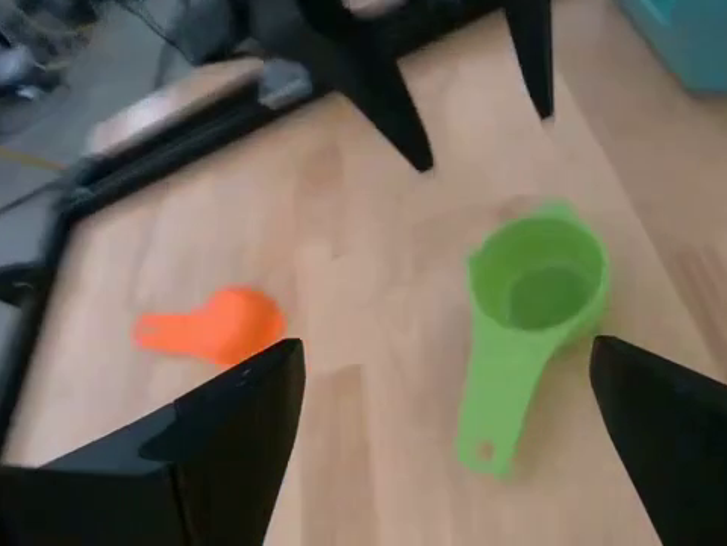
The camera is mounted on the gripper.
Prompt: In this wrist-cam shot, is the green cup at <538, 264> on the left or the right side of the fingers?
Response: right

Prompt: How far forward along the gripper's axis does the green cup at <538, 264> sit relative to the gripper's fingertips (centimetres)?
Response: 14.5

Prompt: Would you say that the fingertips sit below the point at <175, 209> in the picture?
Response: yes

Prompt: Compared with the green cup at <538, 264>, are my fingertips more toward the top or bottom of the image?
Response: bottom

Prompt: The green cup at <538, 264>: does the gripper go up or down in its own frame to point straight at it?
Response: down

